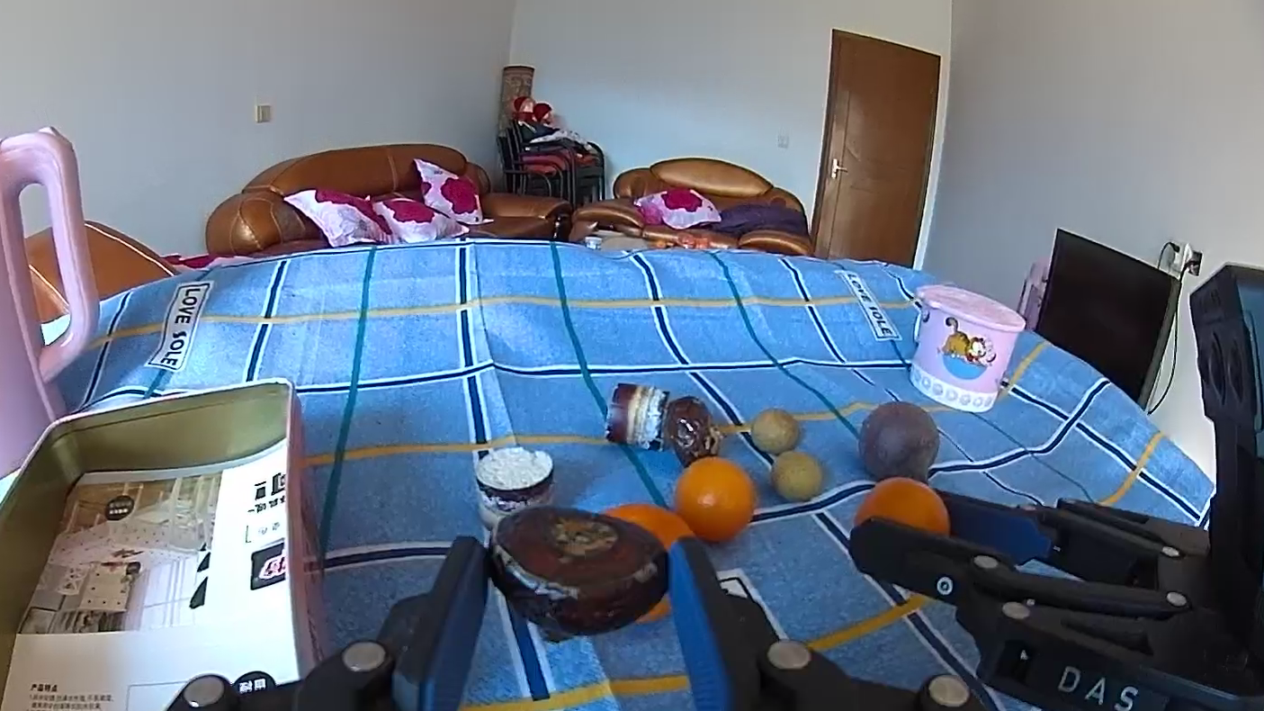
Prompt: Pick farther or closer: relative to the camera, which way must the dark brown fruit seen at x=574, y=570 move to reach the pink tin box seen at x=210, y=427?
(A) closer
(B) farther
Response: B

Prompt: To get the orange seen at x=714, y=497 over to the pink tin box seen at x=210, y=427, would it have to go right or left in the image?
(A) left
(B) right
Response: A

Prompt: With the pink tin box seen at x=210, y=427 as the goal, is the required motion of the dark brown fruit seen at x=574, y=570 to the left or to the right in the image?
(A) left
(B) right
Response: A

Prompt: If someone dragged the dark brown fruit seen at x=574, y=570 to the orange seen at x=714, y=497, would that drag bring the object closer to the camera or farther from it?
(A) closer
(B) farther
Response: B

